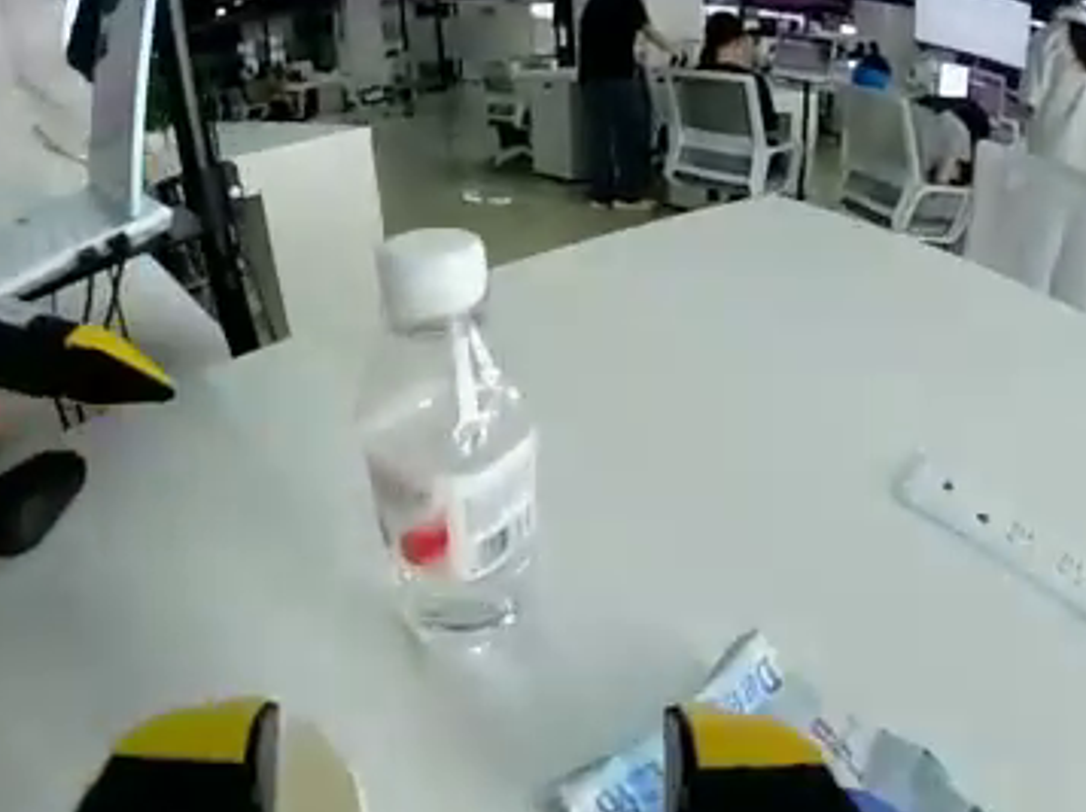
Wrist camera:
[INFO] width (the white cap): 3.1 cm
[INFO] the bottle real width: 5.5 cm
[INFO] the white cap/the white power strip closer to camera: The white cap
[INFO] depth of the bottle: 19.7 cm
